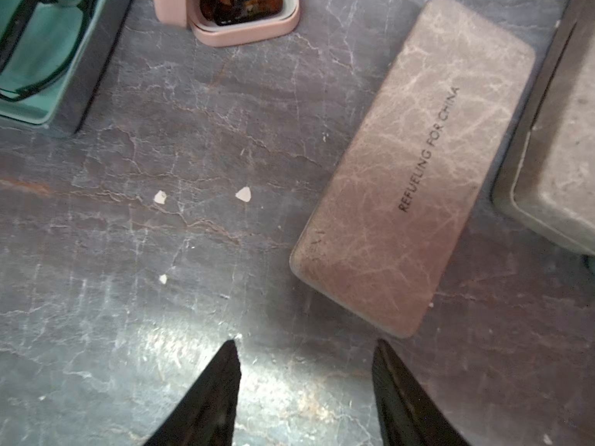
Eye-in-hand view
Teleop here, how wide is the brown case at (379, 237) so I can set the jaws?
6.5 centimeters
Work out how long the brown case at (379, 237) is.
15.6 centimeters
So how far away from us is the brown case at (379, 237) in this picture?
12.4 centimeters
